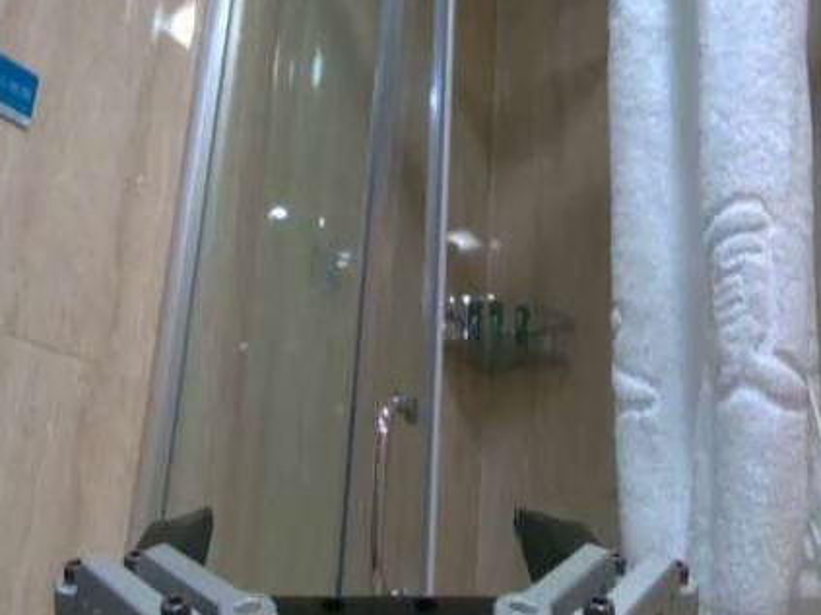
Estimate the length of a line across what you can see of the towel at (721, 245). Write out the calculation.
Real size ≈ 14.6 cm
Edges: (612, 253), (811, 240)
Size in the image = √((811 − 612)² + (253 − 240)²) = 199 px
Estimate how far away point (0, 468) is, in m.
0.75
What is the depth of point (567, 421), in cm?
129.9
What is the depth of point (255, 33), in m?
1.06
